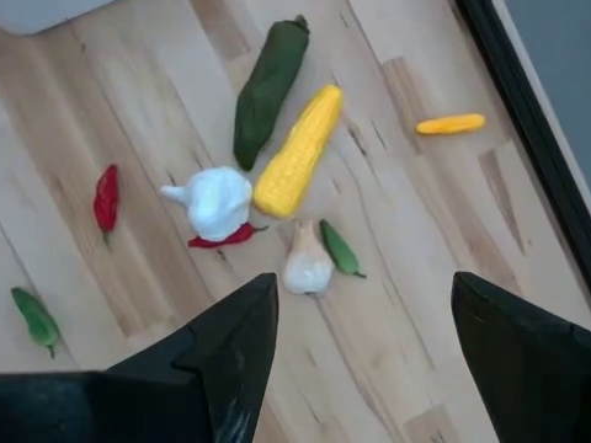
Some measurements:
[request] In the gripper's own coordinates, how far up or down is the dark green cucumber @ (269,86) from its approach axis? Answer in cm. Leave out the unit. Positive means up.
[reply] +4.7
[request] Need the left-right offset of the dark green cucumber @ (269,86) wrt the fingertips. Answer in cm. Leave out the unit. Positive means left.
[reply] +6.0
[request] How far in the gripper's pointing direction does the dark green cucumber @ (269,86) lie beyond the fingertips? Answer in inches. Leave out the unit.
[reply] 9.7
